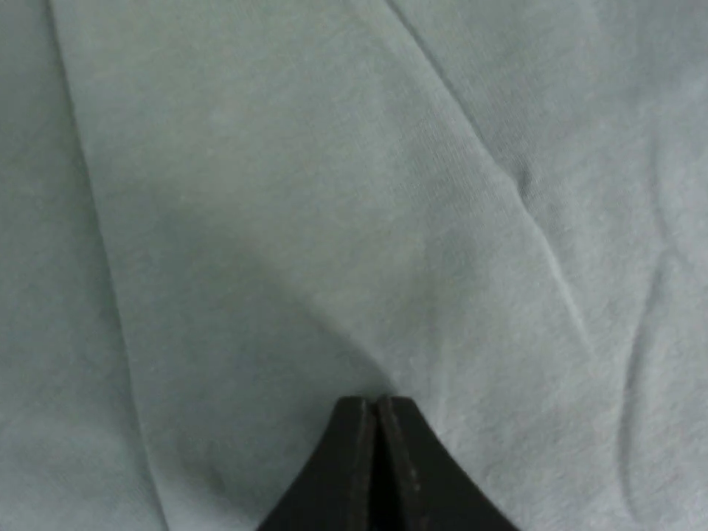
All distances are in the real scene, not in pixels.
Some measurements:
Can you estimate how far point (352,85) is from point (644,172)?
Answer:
around 5.2 cm
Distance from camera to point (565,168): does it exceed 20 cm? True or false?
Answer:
false
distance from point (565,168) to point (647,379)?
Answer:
around 4.0 cm
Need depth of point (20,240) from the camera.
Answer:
around 11.4 cm
